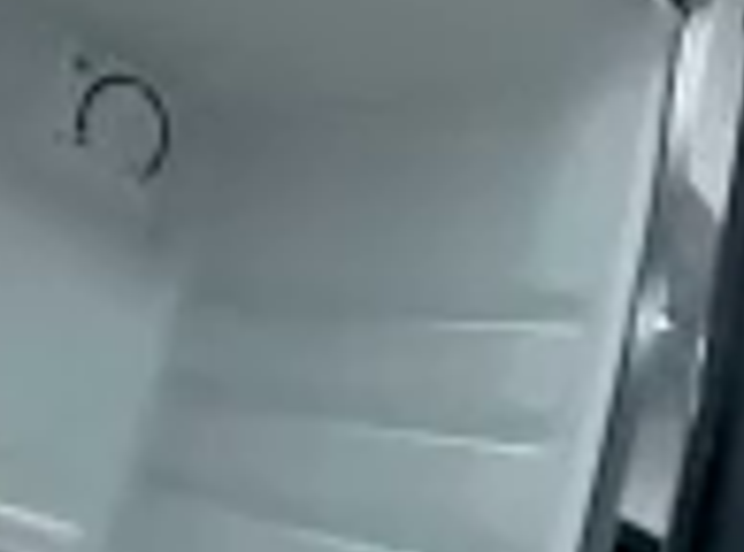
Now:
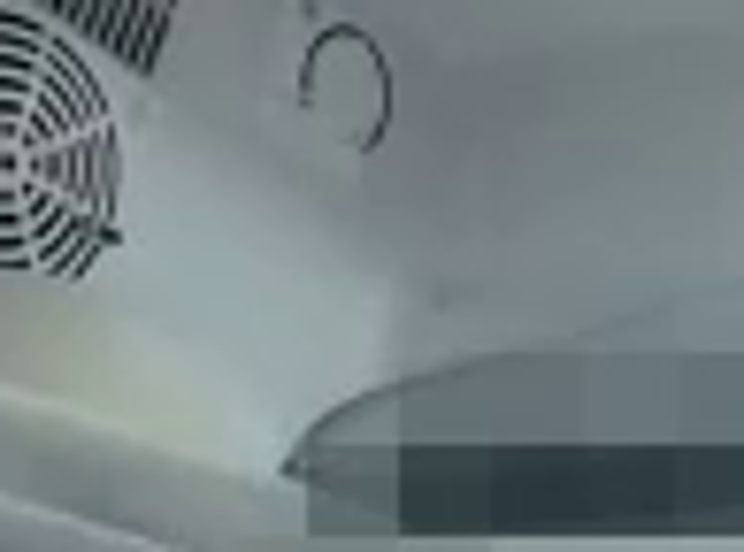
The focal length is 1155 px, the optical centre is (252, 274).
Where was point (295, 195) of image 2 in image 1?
[74, 219]
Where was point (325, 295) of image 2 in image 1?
[105, 301]
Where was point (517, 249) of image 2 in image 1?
[264, 261]
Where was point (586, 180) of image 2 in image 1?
[318, 201]
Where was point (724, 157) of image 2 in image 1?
[420, 180]
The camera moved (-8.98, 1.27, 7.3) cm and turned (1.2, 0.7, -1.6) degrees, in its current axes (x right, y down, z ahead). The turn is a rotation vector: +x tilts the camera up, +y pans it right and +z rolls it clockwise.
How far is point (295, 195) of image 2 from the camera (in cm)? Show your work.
Match in image 1: (74, 219)
Lens distortion: small
Without the rotation = (74, 219) rotated by (-1.2, -0.7, 1.6) degrees = (61, 238)
Parallax in x = 61 - 295 = -234 px
Pixels from centre = 61 - 252 = -191 px
Depth = (focal length * move right - pixels from centre * move ahead) / parallax = (1155 * (-8.98) - (-191) * 7.3) / (-234) = (-10371.9 - (-1394.3)) / (-234) = -8977.6 / (-234) = 38.4 cm
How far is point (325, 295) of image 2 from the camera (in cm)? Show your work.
Match in image 1: (105, 301)
Lens distortion: small
Without the rotation = (105, 301) rotated by (-1.2, -0.7, 1.6) degrees = (89, 321)
Parallax in x = 89 - 325 = -236 px
Pixels from centre = 89 - 252 = -163 px
Depth = (focal length * move right - pixels from centre * move ahead) / parallax = (1155 * (-8.98) - (-163) * 7.3) / (-236) = (-10371.9 - (-1189.9)) / (-236) = -9182 / (-236) = 38.9 cm
